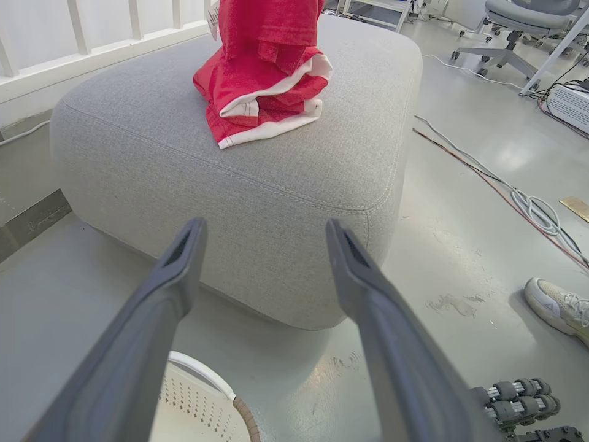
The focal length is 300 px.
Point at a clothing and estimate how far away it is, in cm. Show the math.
Position in the image: (262, 80)
Edge pixels: (193, 78), (327, 60)
Span in the image = √((327 − 193)² + (78 − 60)²) = 135 px
Real span ≈ 17.9 cm
Depth = focal length × real span / span in the image = 300 × 17.9 / 135 = 39.8 cm
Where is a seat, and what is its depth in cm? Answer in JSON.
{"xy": [243, 185], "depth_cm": 36.0}
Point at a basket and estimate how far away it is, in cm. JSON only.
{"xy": [208, 399], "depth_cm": 37.8}
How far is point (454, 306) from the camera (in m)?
0.651
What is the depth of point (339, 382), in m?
0.509
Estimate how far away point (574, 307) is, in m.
0.628
